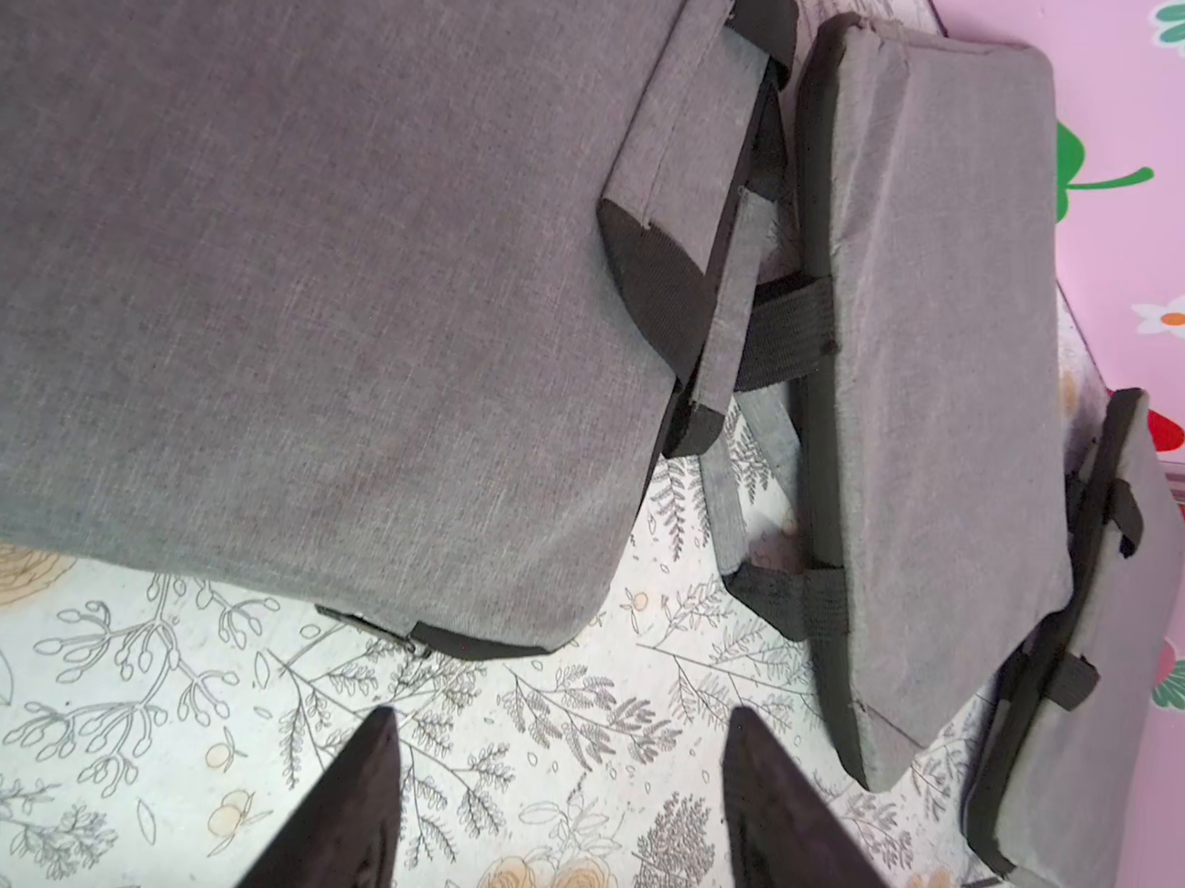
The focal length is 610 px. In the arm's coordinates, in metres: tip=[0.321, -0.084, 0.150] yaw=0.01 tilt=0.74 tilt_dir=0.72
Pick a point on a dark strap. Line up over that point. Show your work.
Dark strap: at (788, 344)
Spot straight below the gripper: (369, 560)
Offset right in the image: about 0.195 m
Offset up in the image: about 0.064 m
Image right, in the arm's axes = (cos(yaw), sin(yaw)) = (cos(0.01), sin(0.01)) = (1.000, 0.010)
Image up, in the arm's axes = (-sin(yaw), cos(yaw)) = (-0.010, 1.000)
Move = offset right * image right + offset up * image up = 0.195 * (1.000, 0.010) + 0.064 * (-0.010, 1.000) = (0.194, 0.066) m
New position = tip + move = (0.321, -0.084) + (0.194, 0.066) = (0.515, -0.018) m
Length of the move = sqrt(0.194^2 + 0.066^2) = 0.205 m
Lined up before the move (within 0.02 m)? 0.205 >= 0.02, so no
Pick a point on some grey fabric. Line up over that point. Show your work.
Grey fabric: at (179, 103)
Spot straight below the gripper: (369, 560)
Offset right in the image: about -0.047 m
Offset up in the image: about 0.113 m
Image right, in the arm's axes = (cos(yaw), sin(yaw)) = (cos(0.01), sin(0.01)) = (1.000, 0.010)
Image up, in the arm's axes = (-sin(yaw), cos(yaw)) = (-0.010, 1.000)
Move = offset right * image right + offset up * image up = -0.047 * (1.000, 0.010) + 0.113 * (-0.010, 1.000) = (-0.048, 0.113) m
New position = tip + move = (0.321, -0.084) + (-0.048, 0.113) = (0.273, 0.029) m
Length of the move = sqrt((-0.048)^2 + 0.113^2) = 0.123 m
Lined up before the move (within 0.02 m)? 0.123 >= 0.02, so no
